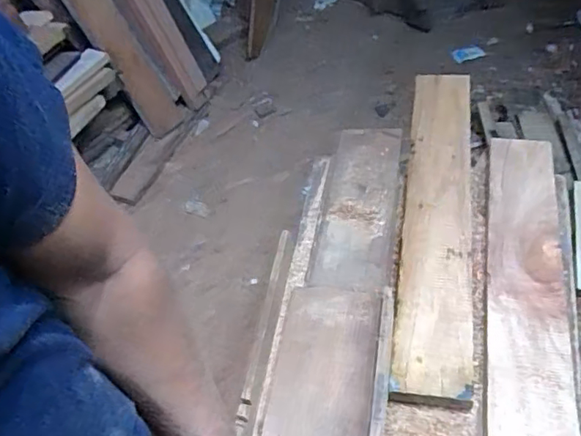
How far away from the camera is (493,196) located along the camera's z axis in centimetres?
95.5

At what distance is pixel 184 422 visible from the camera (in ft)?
1.549

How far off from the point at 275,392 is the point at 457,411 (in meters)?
0.237

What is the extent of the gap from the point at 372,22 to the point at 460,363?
1.991 meters

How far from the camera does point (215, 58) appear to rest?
2.165m

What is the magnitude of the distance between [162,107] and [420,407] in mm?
1579

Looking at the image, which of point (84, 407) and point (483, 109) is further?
point (483, 109)

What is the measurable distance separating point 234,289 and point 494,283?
96.4 centimetres

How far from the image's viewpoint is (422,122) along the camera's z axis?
42.86 inches

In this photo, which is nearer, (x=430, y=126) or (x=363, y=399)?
(x=363, y=399)

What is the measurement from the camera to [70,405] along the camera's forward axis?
1.220ft

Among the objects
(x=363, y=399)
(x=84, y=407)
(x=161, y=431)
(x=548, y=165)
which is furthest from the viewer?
(x=548, y=165)

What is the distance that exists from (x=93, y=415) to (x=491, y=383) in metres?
0.515

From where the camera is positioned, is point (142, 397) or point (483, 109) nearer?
point (142, 397)

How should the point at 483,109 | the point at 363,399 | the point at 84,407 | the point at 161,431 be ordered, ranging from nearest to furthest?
the point at 84,407 → the point at 161,431 → the point at 363,399 → the point at 483,109

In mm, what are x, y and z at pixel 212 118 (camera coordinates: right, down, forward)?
(-292, -376, 2101)

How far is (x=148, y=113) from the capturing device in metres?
2.010

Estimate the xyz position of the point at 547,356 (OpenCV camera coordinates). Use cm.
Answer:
(33.5, 18.0, 72.8)

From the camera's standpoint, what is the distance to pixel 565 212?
94.7 centimetres

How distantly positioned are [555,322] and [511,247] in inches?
5.40

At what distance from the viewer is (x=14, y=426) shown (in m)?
0.326

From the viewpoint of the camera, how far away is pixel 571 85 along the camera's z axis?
1982 millimetres

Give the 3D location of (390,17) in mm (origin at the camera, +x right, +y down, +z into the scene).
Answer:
(424, -853, 2357)
